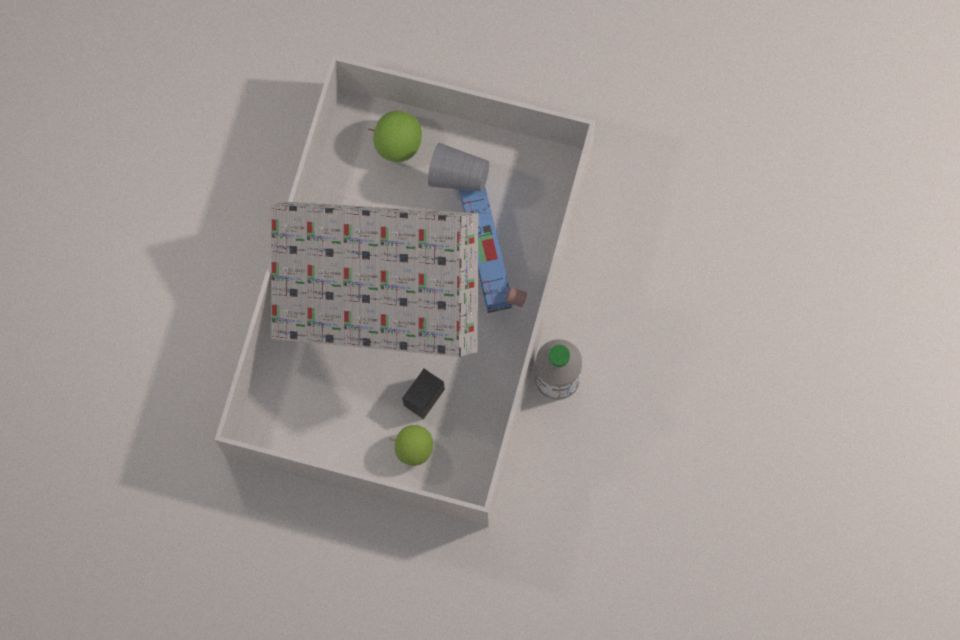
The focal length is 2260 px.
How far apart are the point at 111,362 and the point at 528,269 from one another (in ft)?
2.081

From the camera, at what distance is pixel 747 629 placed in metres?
3.237

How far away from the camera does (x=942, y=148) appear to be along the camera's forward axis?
3418mm

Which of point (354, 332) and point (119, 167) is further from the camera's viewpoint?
point (119, 167)

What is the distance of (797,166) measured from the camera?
341.4 centimetres

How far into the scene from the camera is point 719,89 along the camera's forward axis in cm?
344.8

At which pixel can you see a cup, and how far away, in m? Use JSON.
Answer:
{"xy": [457, 169], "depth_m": 3.310}

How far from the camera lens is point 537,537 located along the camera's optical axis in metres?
3.276

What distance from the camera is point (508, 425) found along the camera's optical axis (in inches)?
125.85

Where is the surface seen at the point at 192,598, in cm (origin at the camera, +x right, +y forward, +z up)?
(-41.4, 326.2, -40.1)

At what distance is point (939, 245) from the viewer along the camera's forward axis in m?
3.379

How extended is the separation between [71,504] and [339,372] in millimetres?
435

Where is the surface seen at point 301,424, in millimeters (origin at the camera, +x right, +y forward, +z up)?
(-262, 3322, -153)

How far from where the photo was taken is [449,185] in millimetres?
3326

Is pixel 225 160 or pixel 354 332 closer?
pixel 354 332

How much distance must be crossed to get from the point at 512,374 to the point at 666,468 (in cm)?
26.5

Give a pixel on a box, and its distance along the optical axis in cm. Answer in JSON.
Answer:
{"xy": [375, 277], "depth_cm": 317.0}

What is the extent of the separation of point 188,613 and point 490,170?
2.615 ft
